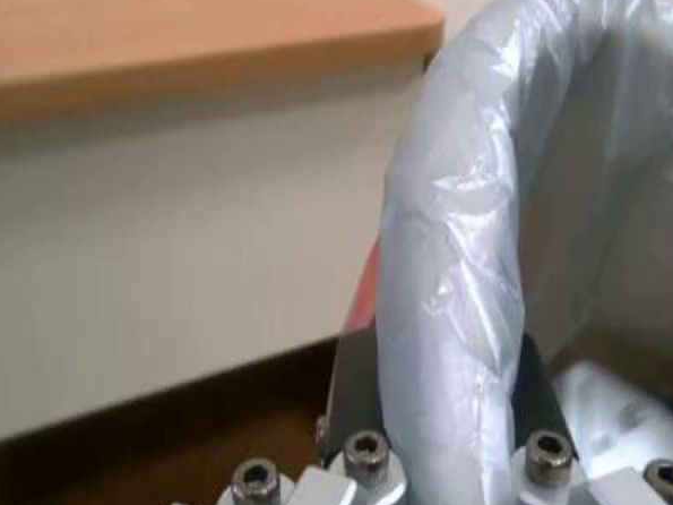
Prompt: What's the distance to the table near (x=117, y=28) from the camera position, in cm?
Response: The estimated depth of the table near (x=117, y=28) from the camera is 34.1 cm.

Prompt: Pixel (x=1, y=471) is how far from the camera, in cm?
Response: Seen from the camera, pixel (x=1, y=471) lies at a depth of 55.6 cm.

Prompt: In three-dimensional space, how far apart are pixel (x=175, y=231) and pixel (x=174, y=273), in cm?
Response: Going straight from pixel (x=175, y=231) to pixel (x=174, y=273) covers 2.1 cm.

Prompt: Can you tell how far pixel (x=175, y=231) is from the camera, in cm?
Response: From where the picture was taken, pixel (x=175, y=231) is about 33.0 cm away.

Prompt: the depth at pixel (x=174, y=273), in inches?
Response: Relative to the camera, pixel (x=174, y=273) sits at a depth of 13.4 in.

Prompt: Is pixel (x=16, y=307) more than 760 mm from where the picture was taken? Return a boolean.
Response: False

